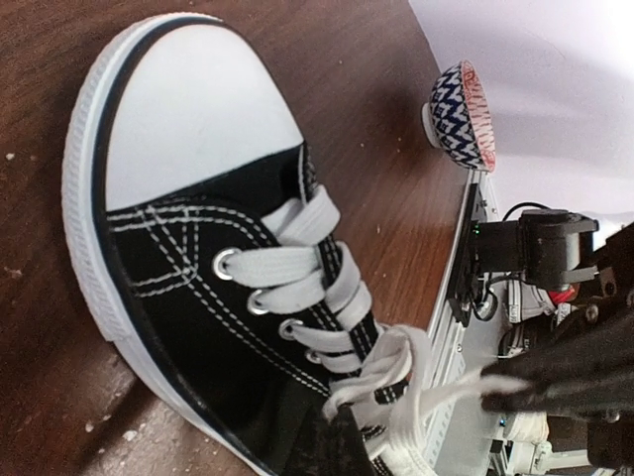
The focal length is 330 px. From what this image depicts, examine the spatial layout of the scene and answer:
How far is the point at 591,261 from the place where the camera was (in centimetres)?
26.9

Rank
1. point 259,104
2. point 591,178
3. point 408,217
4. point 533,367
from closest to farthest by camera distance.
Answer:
point 533,367
point 259,104
point 408,217
point 591,178

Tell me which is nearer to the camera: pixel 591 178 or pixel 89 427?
pixel 89 427

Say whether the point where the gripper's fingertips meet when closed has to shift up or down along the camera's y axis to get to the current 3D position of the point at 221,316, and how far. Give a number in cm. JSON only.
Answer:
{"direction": "up", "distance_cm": 3.3}

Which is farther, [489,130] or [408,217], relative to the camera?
[489,130]

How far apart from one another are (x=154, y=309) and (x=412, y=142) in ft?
0.86

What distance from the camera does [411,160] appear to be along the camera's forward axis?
275 millimetres

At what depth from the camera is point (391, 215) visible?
24.0 cm

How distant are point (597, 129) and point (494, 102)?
182 mm

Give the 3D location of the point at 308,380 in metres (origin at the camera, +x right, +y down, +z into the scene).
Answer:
(-0.006, 0.049, 0.118)

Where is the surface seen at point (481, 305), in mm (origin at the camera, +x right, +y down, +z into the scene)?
(212, 78, 414)

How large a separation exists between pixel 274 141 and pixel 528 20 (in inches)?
17.69

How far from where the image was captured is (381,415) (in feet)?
0.32

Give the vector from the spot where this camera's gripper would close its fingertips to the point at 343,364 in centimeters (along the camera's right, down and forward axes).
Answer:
(0.5, -1.4, 1.4)

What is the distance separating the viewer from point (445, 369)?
1.032 feet

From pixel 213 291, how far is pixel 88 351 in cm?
5.0

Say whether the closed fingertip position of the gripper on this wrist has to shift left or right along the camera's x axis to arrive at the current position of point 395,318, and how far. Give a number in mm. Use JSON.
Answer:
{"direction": "right", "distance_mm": 51}

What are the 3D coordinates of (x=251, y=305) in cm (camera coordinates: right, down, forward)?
(-2.2, 1.7, 9.5)

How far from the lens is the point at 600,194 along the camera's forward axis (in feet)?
1.53

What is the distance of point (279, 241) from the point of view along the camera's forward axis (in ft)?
0.31

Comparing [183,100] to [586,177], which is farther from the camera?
[586,177]

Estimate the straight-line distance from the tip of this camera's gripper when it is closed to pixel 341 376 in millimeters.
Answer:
19

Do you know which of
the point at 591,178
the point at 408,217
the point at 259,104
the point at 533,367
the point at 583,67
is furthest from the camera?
the point at 591,178

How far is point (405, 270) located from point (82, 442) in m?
0.23

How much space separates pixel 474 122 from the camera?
33.1 cm

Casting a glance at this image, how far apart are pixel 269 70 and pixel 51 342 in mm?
152

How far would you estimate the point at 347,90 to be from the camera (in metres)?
0.20
